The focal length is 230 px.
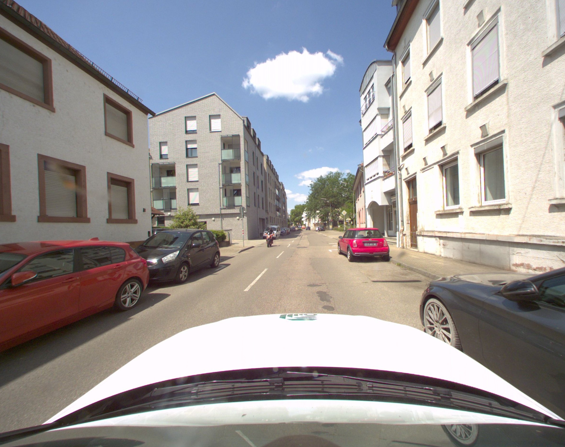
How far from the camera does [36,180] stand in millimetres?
6655

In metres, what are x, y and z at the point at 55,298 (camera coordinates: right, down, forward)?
(-3.36, 1.10, 3.63)

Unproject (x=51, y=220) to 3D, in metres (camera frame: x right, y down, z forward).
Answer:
(-6.50, -0.07, 6.93)

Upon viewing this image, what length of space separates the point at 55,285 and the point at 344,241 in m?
9.40

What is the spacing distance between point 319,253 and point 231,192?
59.5 feet

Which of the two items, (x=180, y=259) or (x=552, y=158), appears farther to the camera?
(x=180, y=259)

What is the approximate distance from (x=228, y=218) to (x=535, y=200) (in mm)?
26270

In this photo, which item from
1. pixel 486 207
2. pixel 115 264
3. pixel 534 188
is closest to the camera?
pixel 115 264

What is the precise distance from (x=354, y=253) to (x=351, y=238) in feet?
2.05

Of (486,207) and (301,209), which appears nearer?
(486,207)

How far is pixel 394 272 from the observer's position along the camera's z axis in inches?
282

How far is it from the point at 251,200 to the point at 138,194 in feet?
67.8

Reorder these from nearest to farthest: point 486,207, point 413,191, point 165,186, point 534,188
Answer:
point 534,188 < point 486,207 < point 413,191 < point 165,186

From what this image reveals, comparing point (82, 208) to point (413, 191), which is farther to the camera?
point (413, 191)

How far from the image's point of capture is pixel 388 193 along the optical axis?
1492 centimetres

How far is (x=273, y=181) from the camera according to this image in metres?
53.4

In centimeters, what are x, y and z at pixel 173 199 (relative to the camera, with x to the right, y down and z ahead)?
(-1405, -309, 3101)

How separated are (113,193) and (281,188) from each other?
216 ft

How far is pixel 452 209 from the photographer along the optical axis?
7988 millimetres

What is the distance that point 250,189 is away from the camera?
3063cm

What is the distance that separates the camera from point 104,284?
14.4 ft

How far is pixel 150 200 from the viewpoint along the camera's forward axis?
11088mm

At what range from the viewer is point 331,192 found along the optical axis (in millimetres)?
63836
